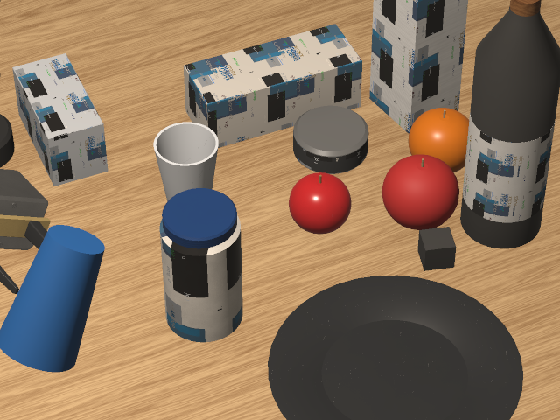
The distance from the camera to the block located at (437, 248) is 1.92 meters.
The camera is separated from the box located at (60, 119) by 2.01 meters.
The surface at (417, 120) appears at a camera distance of 2.03 meters.
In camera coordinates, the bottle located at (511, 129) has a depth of 1.84 meters.
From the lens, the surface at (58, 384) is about 1.83 meters away.
